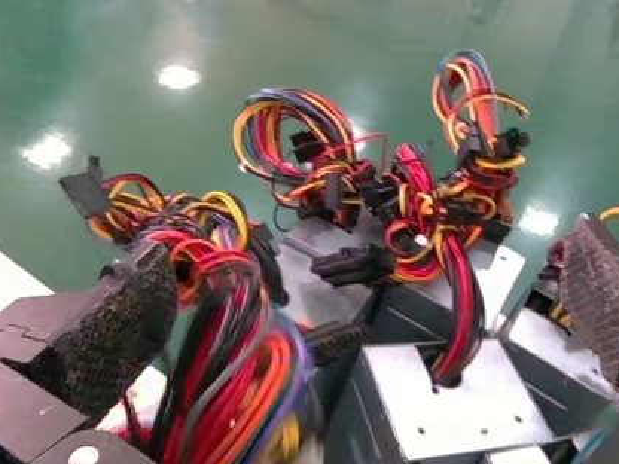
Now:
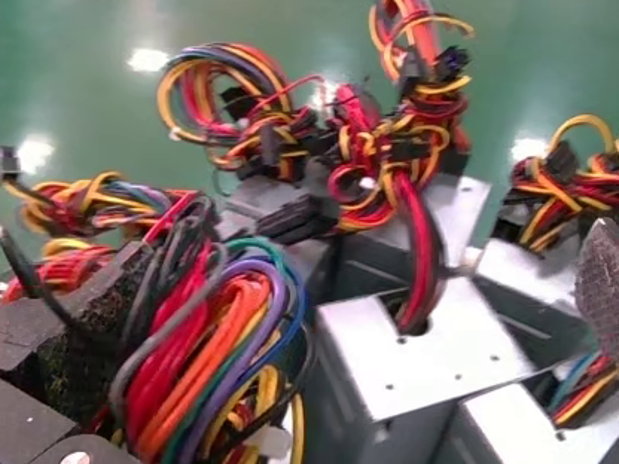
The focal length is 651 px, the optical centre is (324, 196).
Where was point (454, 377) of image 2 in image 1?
[480, 430]
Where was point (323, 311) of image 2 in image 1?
[366, 351]
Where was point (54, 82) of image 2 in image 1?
[90, 86]
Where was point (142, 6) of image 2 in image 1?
[184, 26]
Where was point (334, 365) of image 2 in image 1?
[370, 404]
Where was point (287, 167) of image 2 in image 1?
[343, 212]
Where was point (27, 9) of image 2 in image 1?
[75, 12]
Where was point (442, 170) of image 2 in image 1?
[485, 237]
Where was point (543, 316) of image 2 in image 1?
[565, 387]
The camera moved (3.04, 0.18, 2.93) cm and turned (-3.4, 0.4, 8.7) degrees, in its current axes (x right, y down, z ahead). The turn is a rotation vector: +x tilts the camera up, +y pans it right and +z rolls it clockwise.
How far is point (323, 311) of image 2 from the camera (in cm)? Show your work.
Match in image 1: (366, 351)
Lens distortion: small
With the camera's turn undone = (366, 351) rotated by (3.4, -0.4, -8.7) degrees = (381, 303)
Shift in x = 381 − 323 = 58 px
Pixels from centre = 381 − 324 = 57 px
Depth = (focal length × move right − pixels from centre × move ahead) / shift = (651 × 3.04 − 57 × 2.93) / 58 = (1979.04 − 167.01) / 58 = 1812.03 / 58 = 31.2 cm
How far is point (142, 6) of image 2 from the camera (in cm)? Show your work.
Match in image 1: (184, 26)
Lens distortion: small
With the camera's turn undone = (184, 26) rotated by (3.4, -0.4, -8.7) degrees = (149, 8)
Shift in x = 149 − 142 = 7 px, too small to triangulate
Estimated depth ≈ 272.7 cm
